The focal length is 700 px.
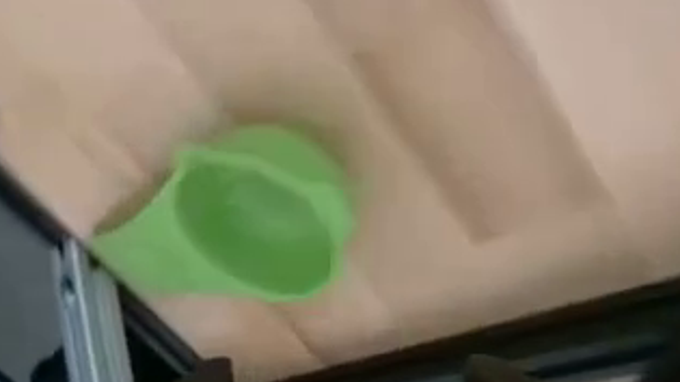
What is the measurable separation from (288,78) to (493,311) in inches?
4.69

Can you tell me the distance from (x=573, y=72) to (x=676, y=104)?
1.18 inches

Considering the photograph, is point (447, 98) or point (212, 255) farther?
point (212, 255)

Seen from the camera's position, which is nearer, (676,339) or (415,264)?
(676,339)

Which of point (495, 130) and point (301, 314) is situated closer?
point (495, 130)

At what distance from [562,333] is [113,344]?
0.180 metres

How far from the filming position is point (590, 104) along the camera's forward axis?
208mm

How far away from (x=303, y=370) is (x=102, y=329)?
93mm

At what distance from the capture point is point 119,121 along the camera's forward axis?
24.7 cm

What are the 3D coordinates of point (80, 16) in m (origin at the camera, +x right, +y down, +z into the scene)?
(-0.083, -0.056, 0.224)

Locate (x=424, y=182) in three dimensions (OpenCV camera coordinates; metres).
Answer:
(0.028, -0.002, 0.237)

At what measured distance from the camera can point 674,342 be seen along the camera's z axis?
224 mm

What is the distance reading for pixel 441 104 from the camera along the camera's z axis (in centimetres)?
21.8

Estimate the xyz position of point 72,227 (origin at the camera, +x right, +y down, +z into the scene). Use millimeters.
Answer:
(-114, 16, 289)

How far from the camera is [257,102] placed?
231 mm

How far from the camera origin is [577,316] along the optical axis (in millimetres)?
250

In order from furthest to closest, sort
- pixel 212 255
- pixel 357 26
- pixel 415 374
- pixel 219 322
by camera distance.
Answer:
pixel 219 322, pixel 415 374, pixel 212 255, pixel 357 26

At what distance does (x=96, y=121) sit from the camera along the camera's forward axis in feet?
0.820

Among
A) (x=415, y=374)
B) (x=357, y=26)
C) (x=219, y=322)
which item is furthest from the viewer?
(x=219, y=322)

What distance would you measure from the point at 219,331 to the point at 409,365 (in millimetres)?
90

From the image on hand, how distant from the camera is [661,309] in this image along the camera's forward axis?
0.230 m

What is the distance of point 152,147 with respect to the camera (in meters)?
0.252

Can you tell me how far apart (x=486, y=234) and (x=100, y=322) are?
0.533 ft
